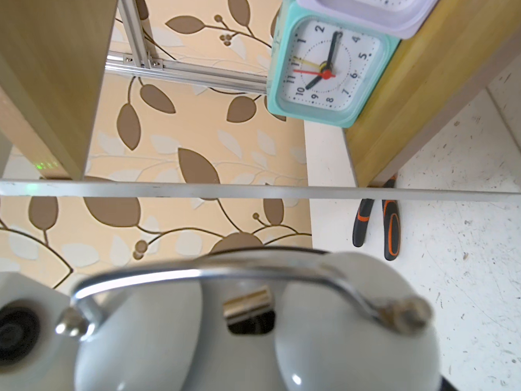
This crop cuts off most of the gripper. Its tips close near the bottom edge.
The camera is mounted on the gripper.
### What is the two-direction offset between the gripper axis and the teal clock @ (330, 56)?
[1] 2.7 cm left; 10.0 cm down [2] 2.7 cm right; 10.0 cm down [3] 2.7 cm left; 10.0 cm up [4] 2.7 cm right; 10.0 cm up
[4] 2.7 cm right; 10.0 cm up

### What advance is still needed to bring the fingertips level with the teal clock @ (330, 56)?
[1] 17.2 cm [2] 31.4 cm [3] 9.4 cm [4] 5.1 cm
[3] 9.4 cm

